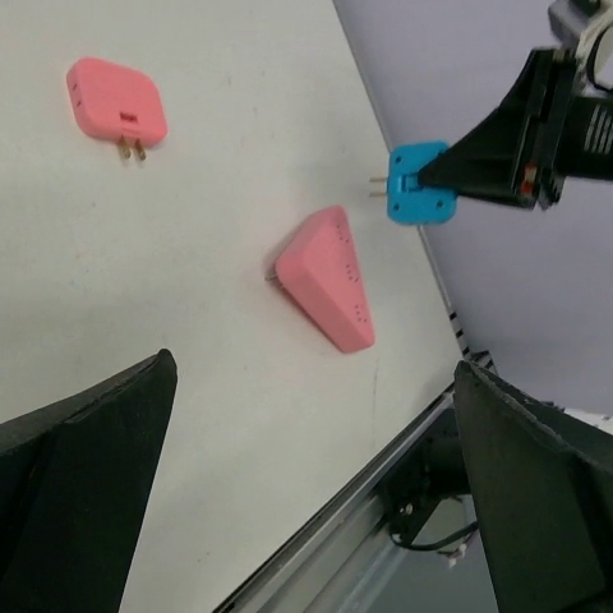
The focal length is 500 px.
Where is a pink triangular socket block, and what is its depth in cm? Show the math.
Pixel: (317, 267)
Opposite edges: (305, 221), (336, 345)
Apparent span = sqrt((336 - 305)^2 + (345 - 221)^2) = 128 px
Actual span ≈ 12.4 cm
Depth = focal length * actual span / apparent span = 500 * 12.4 / 128 = 48.4 cm
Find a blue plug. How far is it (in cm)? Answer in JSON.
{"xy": [414, 204], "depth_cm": 40.2}
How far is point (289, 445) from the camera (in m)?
0.419
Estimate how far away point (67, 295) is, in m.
0.308
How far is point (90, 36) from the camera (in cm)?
37.2
